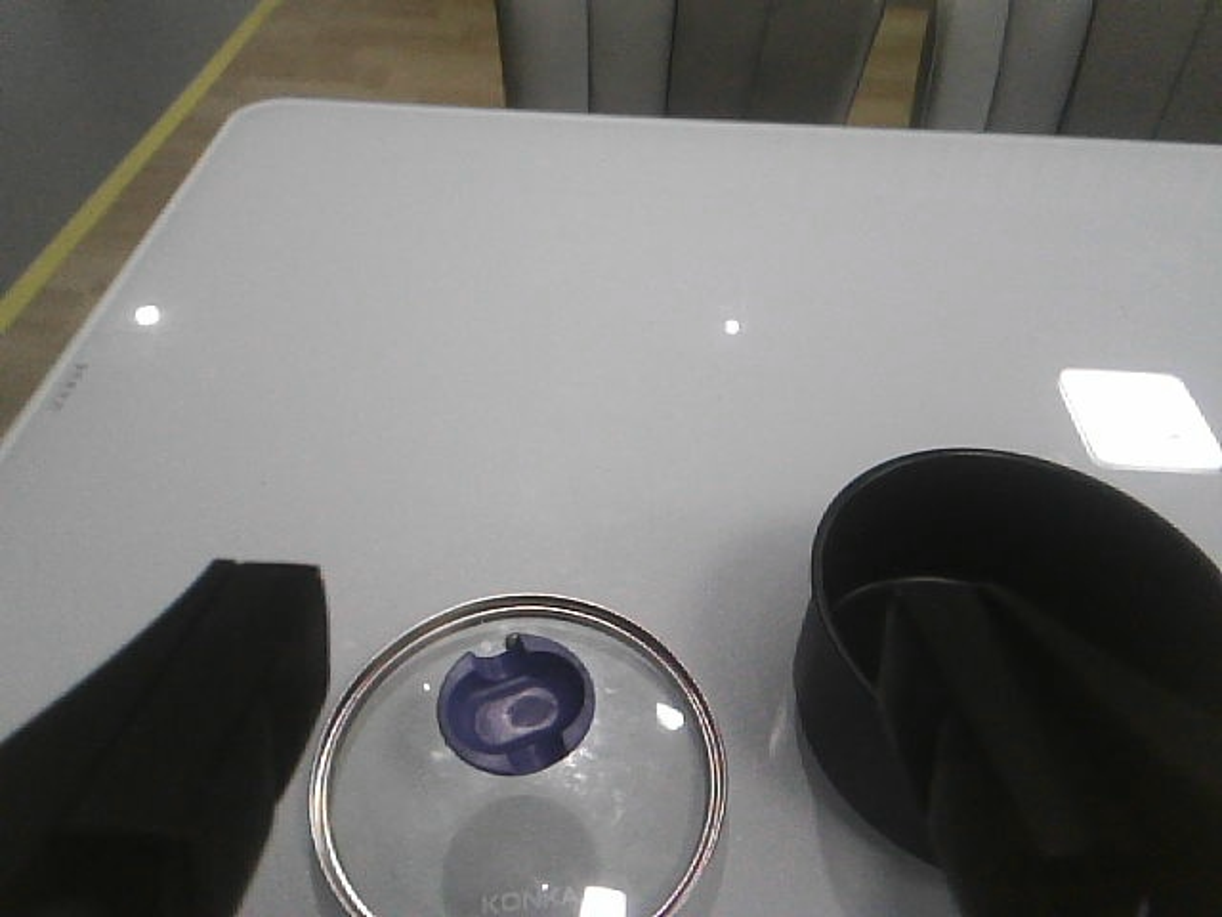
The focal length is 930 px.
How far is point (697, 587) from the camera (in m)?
0.468
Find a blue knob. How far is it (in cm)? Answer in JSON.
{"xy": [516, 707], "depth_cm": 36.3}
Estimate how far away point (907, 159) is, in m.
0.797
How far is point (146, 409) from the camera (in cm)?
54.2
